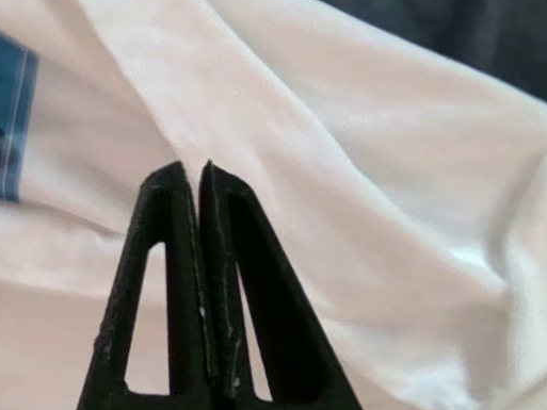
From the lens, the spot at (130, 25) is about 0.20m away.
From where the picture was taken, the spot at (29, 115) is about 0.22m away.
Relative to the camera, the spot at (106, 260) sits at a depth of 0.23m.
Judging by eye, the spot at (69, 32) is 0.20m from the camera.
The Euclidean distance from the spot at (276, 113) to the spot at (106, 260) measures 0.08m.
Comparing the spot at (276, 113) and the spot at (544, 138), the smaller distance from the camera belongs to the spot at (276, 113).
